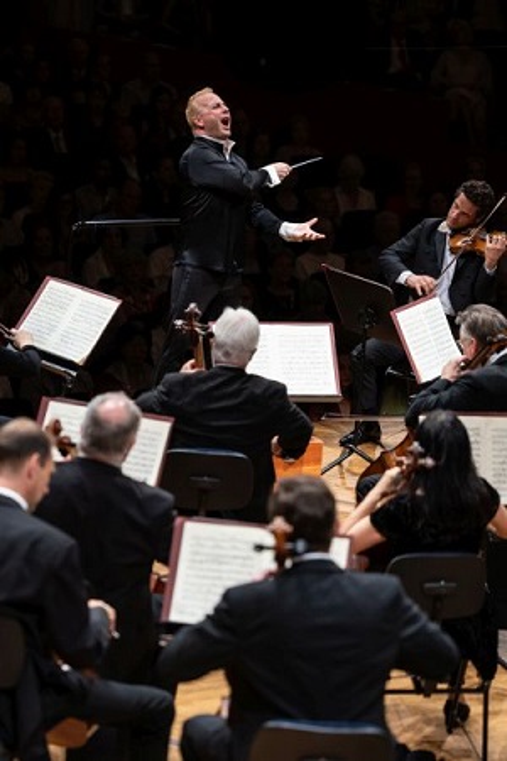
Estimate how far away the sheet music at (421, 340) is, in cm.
1229.7
